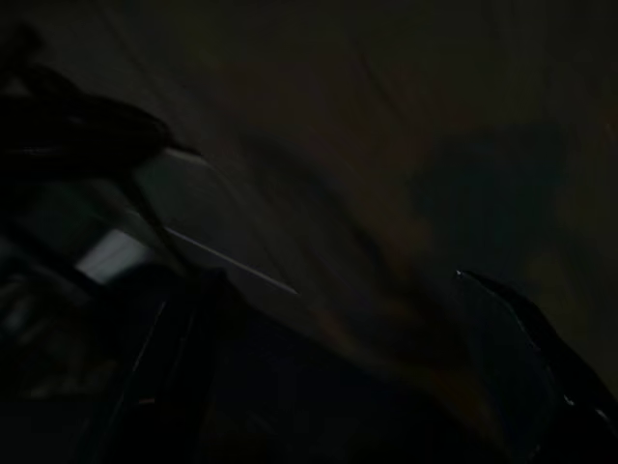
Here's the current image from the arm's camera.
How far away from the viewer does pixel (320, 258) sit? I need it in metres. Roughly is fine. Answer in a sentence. Pixel (320, 258) appears at a camera distance of 0.39 metres.
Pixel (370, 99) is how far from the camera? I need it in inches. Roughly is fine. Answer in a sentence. The z-distance from the camera to pixel (370, 99) is 7 inches.
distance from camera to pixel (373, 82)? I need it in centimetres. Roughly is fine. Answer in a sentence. From the lens, pixel (373, 82) is about 18 centimetres away.
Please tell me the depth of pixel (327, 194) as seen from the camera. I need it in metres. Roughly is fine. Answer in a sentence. The camera is separated from pixel (327, 194) by 0.28 metres.
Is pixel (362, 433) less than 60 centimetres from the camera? nope
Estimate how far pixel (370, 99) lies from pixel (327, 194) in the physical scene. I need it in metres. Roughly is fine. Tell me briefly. Straight-line distance, pixel (327, 194) to pixel (370, 99): 0.10 metres.
